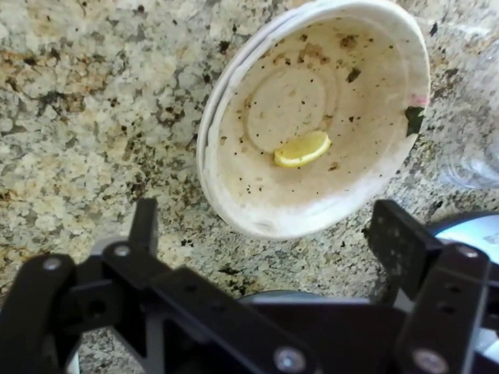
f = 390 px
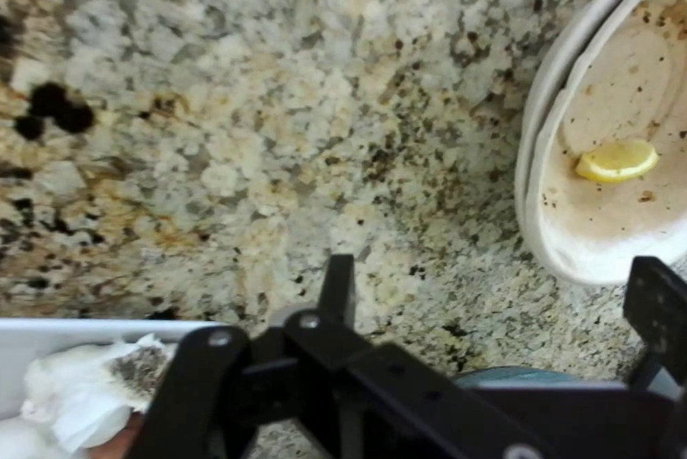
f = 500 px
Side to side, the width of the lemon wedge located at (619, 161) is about 2.7 centimetres.
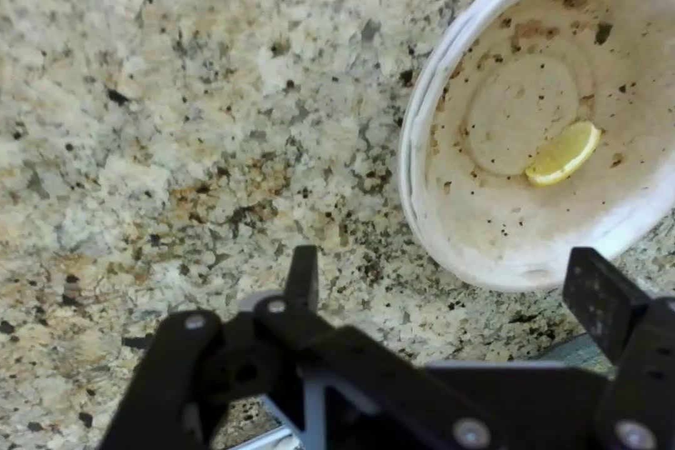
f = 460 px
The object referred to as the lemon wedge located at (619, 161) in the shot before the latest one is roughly 5.6 centimetres long.
